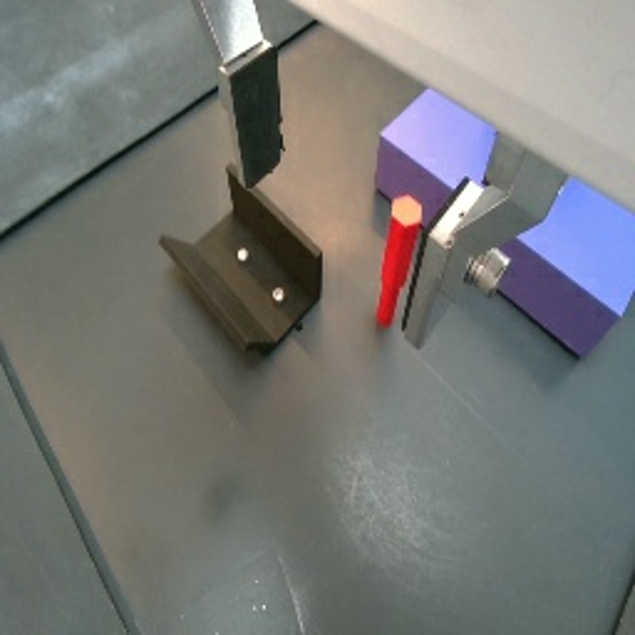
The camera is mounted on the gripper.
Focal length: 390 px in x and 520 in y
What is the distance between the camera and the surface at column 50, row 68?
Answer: 40.0 centimeters
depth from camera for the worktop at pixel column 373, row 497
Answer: 28.2 centimeters
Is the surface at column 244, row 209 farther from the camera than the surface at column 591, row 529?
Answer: yes
